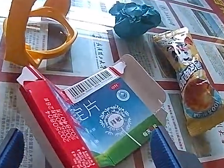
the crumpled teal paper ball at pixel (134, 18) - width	47 mm
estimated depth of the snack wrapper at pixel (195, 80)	180 mm
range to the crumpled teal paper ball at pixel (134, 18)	211 mm
